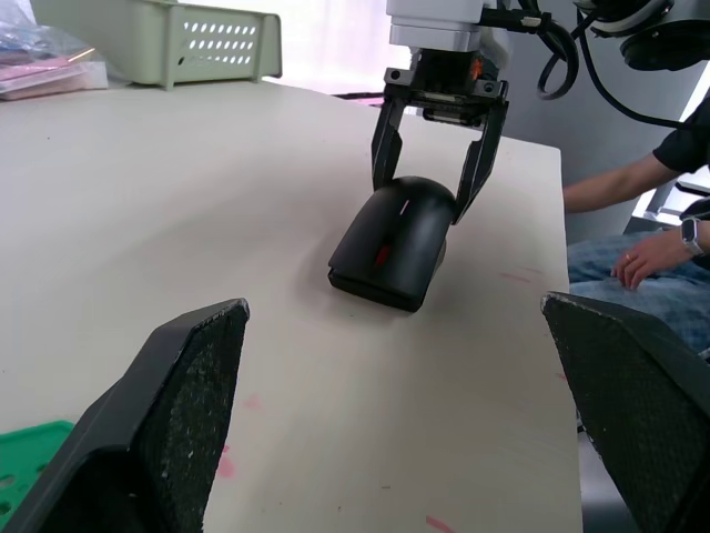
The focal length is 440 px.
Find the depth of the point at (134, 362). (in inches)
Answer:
2.6 in
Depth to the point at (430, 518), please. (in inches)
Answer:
5.6 in
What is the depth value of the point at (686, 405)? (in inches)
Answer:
2.4 in
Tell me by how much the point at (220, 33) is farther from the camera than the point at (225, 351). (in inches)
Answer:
23.0 in
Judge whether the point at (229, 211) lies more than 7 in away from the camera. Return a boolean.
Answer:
True
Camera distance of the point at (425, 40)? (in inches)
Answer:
9.2 in
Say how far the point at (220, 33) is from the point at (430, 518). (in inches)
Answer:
28.6 in
